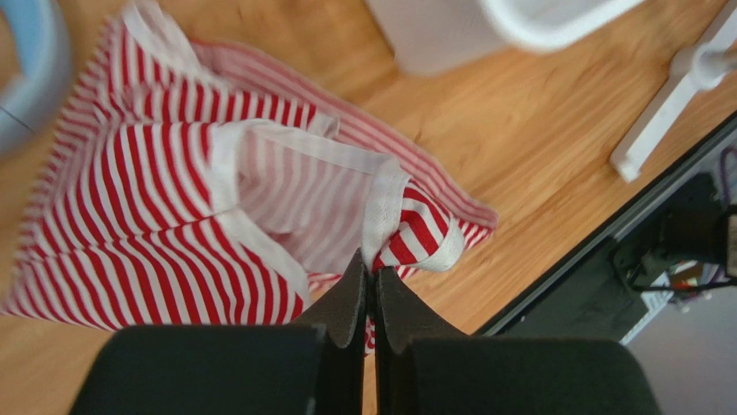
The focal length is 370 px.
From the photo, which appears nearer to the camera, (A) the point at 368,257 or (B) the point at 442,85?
(A) the point at 368,257

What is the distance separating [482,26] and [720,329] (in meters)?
0.599

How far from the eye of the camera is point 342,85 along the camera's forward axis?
33.4 centimetres

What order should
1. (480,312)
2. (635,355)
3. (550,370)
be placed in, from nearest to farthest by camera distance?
(550,370) < (480,312) < (635,355)

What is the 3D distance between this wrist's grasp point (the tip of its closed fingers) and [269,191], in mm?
140

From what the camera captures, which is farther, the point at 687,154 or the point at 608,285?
the point at 687,154

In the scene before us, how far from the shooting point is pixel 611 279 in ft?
1.474

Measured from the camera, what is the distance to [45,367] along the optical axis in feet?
0.901

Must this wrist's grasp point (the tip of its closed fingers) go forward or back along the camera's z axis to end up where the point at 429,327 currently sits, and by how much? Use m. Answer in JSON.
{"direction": "back", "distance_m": 0.071}

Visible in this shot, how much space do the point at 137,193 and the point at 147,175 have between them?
0.049 feet

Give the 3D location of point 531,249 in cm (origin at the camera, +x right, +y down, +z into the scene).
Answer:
(17.4, 4.2, 41.3)

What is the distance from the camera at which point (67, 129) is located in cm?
26.7

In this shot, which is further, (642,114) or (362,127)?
(642,114)

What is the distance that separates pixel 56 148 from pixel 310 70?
199 millimetres

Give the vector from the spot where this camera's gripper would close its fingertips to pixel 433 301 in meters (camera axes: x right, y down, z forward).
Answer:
(0.061, 0.072, 0.227)

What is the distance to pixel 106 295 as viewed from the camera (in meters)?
0.259

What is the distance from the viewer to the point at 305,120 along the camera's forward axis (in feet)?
0.998

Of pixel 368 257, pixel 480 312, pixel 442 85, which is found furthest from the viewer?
pixel 480 312

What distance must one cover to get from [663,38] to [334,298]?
0.572 m

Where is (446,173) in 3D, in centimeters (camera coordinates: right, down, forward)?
(7.2, -3.7, 37.2)

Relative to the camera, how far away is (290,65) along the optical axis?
318 millimetres

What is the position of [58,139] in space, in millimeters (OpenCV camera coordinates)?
(-228, -52, 267)

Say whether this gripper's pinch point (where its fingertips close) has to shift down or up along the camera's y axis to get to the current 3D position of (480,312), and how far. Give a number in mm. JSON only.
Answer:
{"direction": "down", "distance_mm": 89}

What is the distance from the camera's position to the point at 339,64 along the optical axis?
33.2 cm

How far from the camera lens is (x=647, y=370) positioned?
0.479 metres

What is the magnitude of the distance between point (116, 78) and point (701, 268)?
660 mm

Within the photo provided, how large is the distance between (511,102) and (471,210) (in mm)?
123
